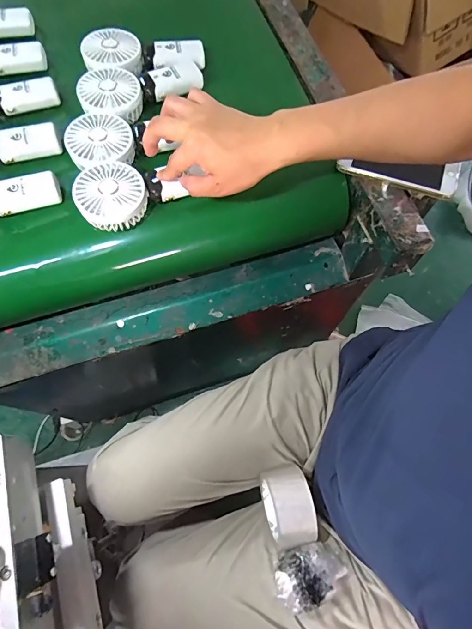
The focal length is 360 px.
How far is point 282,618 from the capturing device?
0.43 m

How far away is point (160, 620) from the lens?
431 mm

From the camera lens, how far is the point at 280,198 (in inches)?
20.70

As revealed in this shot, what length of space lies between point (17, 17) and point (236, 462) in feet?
2.59

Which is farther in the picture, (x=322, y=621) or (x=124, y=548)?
(x=124, y=548)

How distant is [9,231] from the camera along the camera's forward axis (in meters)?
0.51

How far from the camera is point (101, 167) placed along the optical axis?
47.2 centimetres

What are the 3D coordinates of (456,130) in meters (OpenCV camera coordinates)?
(0.214, -0.179, 0.349)

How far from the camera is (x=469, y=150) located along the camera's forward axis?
0.36 meters

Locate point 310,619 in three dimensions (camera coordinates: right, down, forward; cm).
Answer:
(9.0, 37.0, 43.4)

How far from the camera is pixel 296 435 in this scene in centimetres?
48.9

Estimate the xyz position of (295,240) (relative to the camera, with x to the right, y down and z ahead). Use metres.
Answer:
(0.099, -0.122, 0.593)

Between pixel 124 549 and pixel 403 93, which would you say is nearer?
pixel 403 93

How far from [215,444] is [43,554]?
22.1 centimetres

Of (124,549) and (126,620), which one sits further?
(124,549)

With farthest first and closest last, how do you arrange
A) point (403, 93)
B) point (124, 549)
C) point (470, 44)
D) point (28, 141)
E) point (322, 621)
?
point (470, 44) → point (124, 549) → point (28, 141) → point (322, 621) → point (403, 93)

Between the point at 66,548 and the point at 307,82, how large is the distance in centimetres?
69.4

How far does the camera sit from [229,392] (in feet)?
1.70

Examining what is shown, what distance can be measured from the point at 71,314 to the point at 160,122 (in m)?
0.33

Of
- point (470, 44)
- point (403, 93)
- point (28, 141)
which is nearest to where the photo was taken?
point (403, 93)

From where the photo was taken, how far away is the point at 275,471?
0.50 metres

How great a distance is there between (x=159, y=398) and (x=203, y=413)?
2.199 ft

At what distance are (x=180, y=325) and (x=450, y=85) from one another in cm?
45.9
